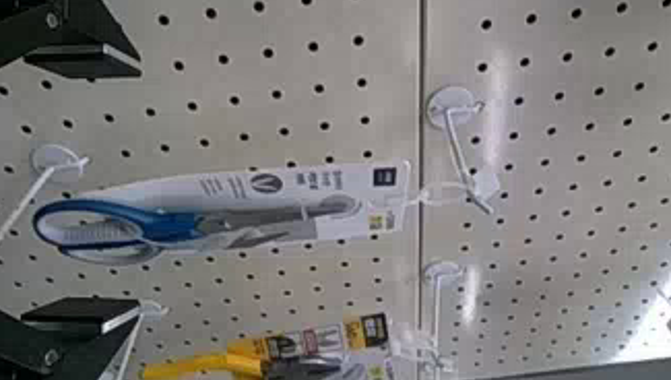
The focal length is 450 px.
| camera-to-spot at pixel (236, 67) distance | 0.288 m |
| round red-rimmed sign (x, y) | not in view |
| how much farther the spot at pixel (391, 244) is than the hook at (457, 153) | 0.112 m |
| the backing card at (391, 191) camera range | 0.245 m |
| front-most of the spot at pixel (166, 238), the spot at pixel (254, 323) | the spot at pixel (166, 238) |
